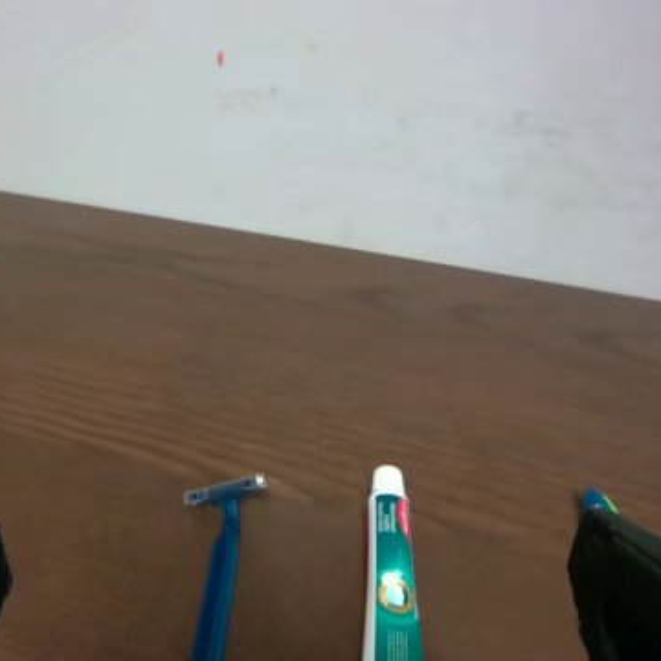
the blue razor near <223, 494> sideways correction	0.027 metres left
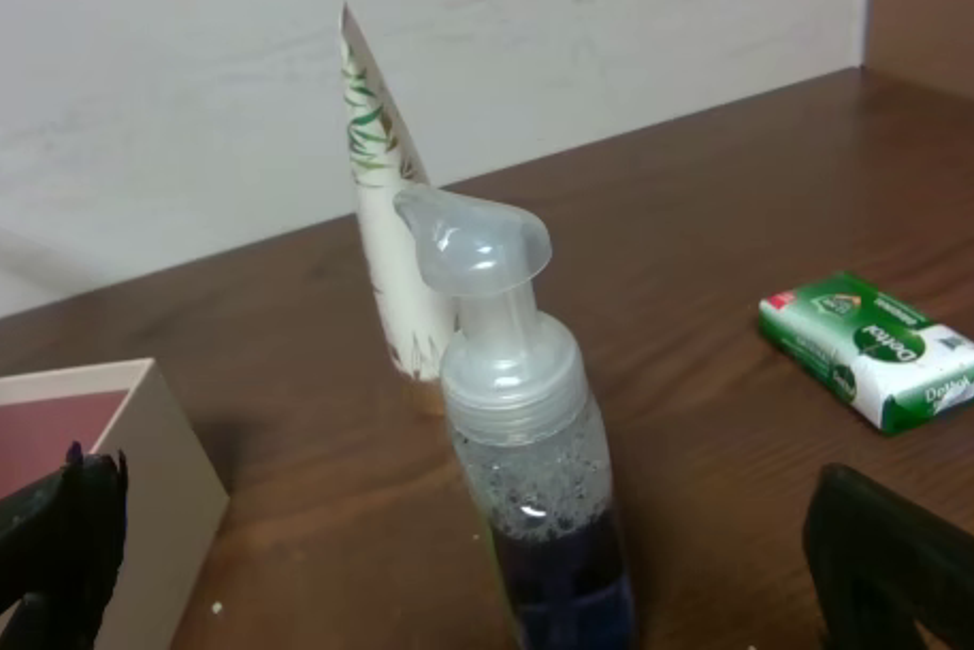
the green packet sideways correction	0.186 metres right
